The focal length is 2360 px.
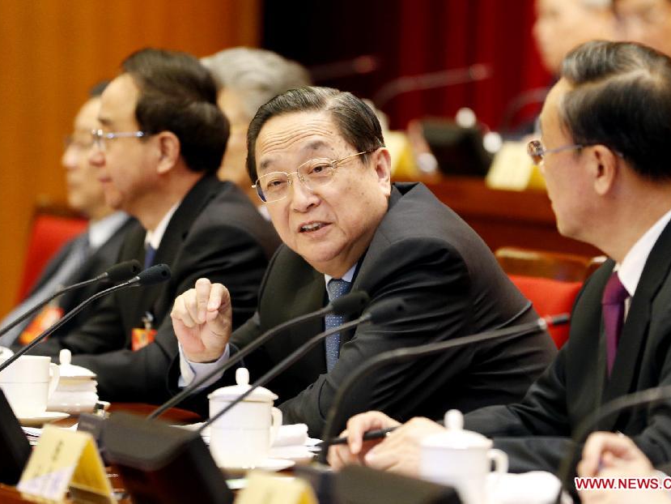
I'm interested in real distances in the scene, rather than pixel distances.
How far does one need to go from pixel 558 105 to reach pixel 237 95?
159 inches

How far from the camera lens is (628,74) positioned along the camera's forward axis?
3958mm

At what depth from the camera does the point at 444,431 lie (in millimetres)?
3271

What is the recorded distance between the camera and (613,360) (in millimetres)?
3972

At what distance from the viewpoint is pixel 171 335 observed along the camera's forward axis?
5.88 metres

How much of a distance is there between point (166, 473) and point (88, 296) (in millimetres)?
4873

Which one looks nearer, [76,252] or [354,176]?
[354,176]

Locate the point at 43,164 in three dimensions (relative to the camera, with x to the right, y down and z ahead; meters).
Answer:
(-1.79, -0.54, 14.48)

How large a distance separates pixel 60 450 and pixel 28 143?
1115 centimetres

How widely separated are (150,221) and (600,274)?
9.15 ft

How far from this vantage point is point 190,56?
7.01m

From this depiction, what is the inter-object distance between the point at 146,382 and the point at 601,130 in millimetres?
2105

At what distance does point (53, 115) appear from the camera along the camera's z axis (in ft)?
47.5

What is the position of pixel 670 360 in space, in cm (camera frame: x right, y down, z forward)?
(52, 17, 362)

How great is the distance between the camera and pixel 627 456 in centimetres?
293

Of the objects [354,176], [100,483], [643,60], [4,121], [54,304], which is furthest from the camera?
[4,121]

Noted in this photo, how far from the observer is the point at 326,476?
2908mm

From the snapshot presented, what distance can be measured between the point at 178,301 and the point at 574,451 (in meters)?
1.98

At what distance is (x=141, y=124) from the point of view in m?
6.85

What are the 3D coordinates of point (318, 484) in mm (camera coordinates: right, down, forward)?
(-21, 287, 2908)

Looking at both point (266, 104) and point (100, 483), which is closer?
point (100, 483)

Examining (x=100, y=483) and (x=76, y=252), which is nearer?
(x=100, y=483)

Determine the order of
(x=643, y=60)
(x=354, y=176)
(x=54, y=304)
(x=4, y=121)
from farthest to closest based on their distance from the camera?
(x=4, y=121) → (x=54, y=304) → (x=354, y=176) → (x=643, y=60)
